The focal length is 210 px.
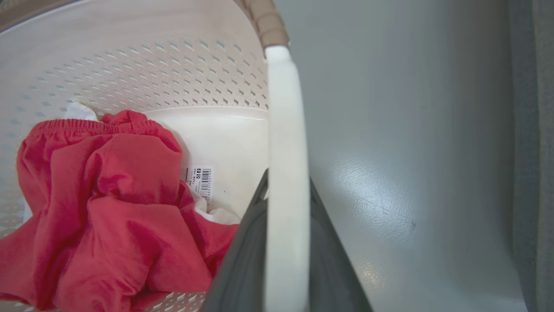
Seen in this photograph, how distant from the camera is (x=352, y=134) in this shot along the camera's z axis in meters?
0.264

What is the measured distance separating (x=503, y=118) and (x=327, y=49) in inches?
8.49

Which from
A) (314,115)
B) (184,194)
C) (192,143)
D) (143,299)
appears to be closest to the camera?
(143,299)

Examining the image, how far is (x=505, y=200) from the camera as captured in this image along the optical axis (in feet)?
0.704

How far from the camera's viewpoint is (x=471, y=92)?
0.771ft

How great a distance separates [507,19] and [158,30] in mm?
374

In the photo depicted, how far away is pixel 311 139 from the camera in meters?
0.272

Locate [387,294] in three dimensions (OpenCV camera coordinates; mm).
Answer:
(127, 158, 238)

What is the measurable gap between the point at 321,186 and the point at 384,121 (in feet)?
0.359

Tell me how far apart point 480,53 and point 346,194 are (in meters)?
0.226

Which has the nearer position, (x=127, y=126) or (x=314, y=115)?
(x=127, y=126)

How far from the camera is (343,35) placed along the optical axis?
278 mm

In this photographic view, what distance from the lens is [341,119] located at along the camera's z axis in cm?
26.8

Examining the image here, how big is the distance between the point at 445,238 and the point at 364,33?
26.2 cm

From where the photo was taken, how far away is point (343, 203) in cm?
25.9

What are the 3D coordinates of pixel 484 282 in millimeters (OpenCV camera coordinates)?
(223, 135, 215)

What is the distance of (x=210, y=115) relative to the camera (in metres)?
0.234

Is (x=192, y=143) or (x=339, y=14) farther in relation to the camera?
(x=339, y=14)

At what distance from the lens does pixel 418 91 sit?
24.9cm

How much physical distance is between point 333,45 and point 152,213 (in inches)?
11.15

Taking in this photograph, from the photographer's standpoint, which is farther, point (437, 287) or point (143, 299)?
point (437, 287)

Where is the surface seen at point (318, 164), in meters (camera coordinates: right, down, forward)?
(0.054, 0.011, 0.268)

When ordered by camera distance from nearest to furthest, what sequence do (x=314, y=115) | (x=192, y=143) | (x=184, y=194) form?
(x=184, y=194) → (x=192, y=143) → (x=314, y=115)
